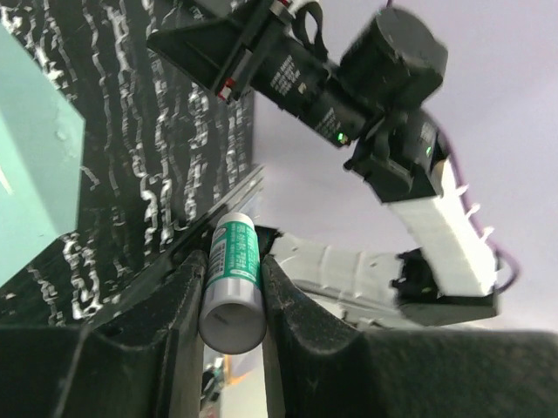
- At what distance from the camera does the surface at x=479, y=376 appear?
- 3.3 cm
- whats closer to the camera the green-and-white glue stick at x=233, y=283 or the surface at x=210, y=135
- the green-and-white glue stick at x=233, y=283
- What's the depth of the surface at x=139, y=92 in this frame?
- 43.2 cm
